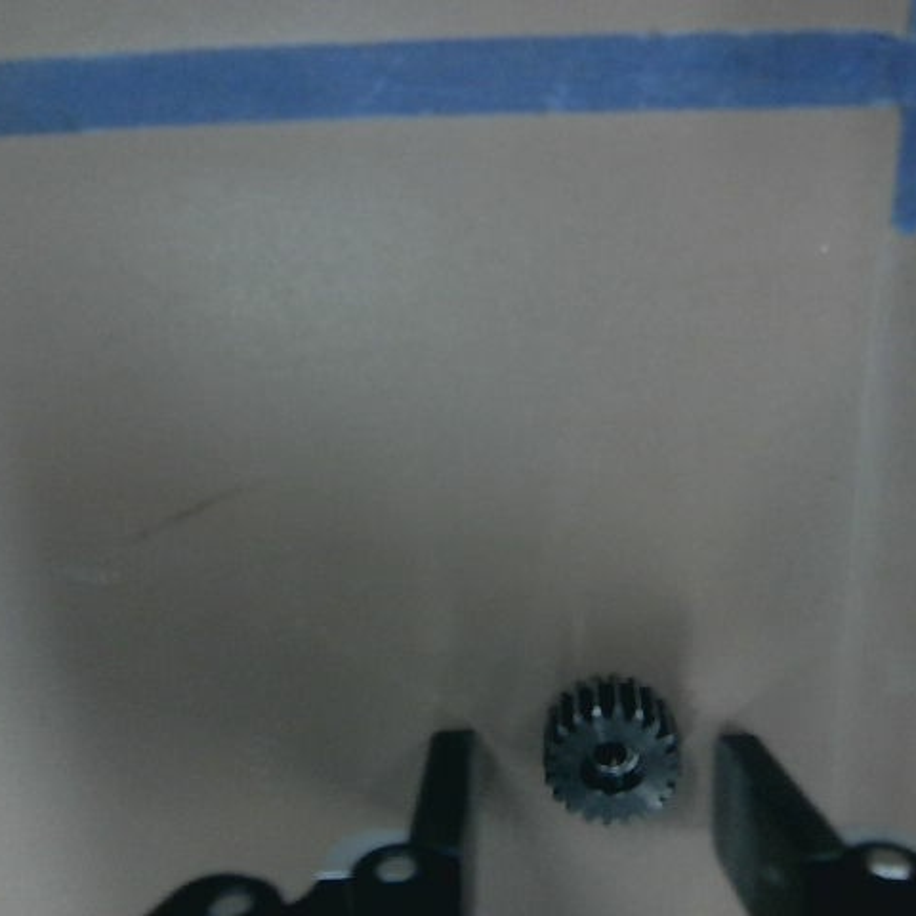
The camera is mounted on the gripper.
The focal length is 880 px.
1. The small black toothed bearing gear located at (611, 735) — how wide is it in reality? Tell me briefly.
It measures about 2 cm.
